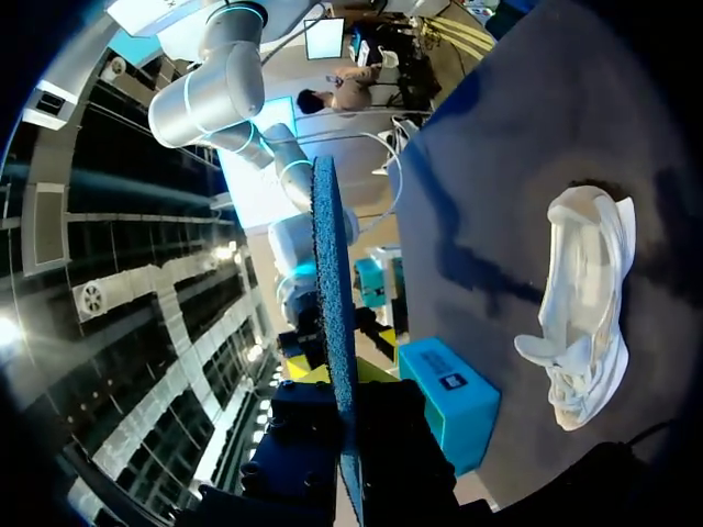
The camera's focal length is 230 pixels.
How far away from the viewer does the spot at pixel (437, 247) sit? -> About 631 millimetres.
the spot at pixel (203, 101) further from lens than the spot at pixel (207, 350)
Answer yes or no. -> No.
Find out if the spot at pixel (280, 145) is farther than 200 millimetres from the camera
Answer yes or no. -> Yes.
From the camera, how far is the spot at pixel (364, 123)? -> About 1785 millimetres.
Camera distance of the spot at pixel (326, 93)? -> About 1442 millimetres.
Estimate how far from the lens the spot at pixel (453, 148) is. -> About 434 millimetres.
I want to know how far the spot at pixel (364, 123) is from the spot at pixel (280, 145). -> About 1646 millimetres.
